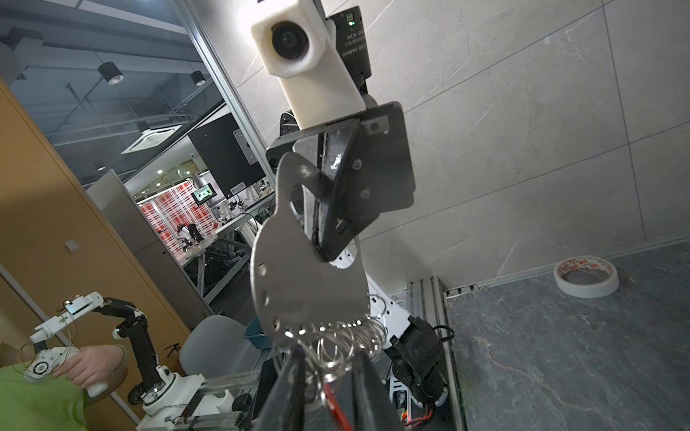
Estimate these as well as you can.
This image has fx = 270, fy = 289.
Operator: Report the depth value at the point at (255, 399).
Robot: around 65.5 cm
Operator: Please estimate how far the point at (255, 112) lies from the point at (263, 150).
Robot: around 9.4 cm
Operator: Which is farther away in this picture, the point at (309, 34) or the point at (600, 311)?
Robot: the point at (600, 311)
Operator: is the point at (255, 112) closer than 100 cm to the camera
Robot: yep
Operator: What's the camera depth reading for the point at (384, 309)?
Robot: around 46.8 cm
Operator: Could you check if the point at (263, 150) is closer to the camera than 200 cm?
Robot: yep
